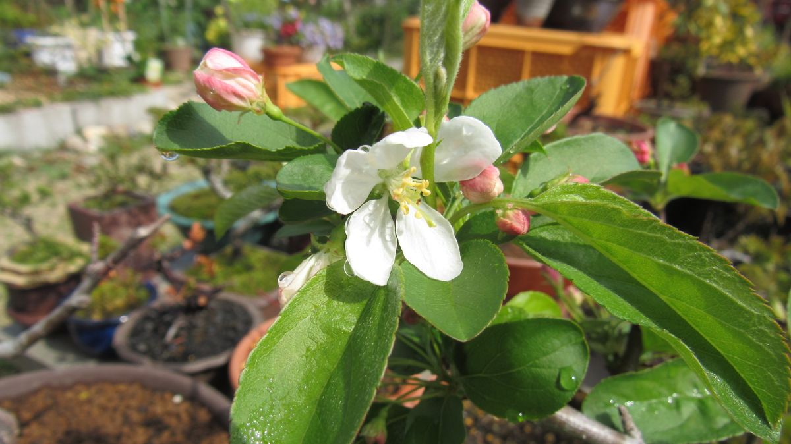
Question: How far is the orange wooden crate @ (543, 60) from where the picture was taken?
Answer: It's about 132.4 cm away.

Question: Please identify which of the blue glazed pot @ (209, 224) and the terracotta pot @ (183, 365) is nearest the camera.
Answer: Pretty sure it's the terracotta pot.

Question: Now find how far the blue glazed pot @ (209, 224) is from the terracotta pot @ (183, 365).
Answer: Around 33.9 cm, point to point.

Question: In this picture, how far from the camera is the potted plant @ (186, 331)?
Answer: Its depth is about 89.3 cm.

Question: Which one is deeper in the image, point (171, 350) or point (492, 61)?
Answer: That's point (492, 61).

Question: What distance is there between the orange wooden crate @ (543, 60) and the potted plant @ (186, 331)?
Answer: Approximately 81.5 cm.

